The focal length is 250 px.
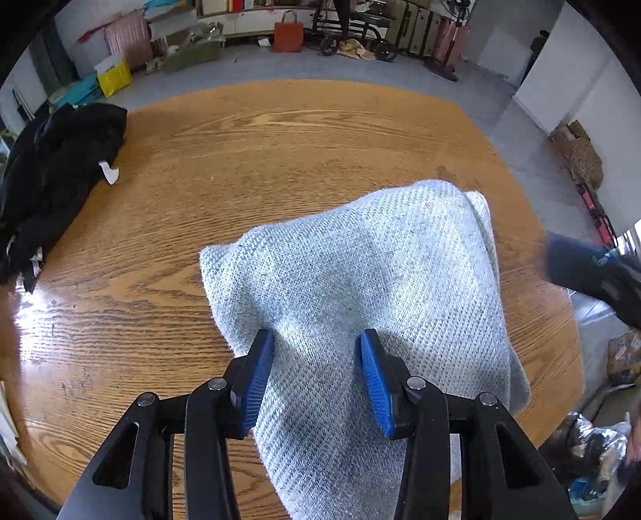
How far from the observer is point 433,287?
0.418 ft

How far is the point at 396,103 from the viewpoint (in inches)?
14.39

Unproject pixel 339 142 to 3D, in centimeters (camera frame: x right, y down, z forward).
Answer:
(2.9, -17.2, 29.5)

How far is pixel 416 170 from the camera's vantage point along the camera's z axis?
292 millimetres

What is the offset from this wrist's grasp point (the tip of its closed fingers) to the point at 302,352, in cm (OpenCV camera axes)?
(-0.7, 0.2, -1.9)

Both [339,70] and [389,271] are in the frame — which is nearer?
[389,271]

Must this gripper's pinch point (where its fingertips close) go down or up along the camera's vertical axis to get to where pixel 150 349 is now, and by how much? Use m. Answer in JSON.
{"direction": "down", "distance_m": 0.033}

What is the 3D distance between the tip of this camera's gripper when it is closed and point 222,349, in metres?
0.099

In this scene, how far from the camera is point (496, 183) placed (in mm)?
317

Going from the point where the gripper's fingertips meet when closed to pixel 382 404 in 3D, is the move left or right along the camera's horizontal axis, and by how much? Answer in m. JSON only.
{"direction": "right", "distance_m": 0.023}

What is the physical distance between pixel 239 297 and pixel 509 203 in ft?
1.362

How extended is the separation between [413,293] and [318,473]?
106 millimetres

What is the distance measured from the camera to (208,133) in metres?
0.282

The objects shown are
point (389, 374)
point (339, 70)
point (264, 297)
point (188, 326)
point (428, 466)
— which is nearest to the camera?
point (428, 466)

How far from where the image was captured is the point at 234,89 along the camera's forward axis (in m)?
0.335

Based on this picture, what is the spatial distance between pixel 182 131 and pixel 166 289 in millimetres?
245

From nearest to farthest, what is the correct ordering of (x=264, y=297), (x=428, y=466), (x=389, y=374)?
(x=428, y=466)
(x=389, y=374)
(x=264, y=297)

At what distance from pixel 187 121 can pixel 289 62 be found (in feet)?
5.327

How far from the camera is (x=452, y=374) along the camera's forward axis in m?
0.112

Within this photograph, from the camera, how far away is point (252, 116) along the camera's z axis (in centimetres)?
30.3

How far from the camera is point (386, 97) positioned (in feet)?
1.215

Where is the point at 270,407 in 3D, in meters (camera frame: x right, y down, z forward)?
(-0.022, 0.063, 0.102)

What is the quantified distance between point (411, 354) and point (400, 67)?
7.884 feet

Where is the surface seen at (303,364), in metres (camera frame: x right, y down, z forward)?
(-0.007, 0.042, 0.109)

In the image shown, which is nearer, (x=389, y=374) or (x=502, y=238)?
(x=389, y=374)

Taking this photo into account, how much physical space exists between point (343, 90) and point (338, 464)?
50.3 cm

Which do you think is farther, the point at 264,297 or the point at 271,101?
the point at 271,101
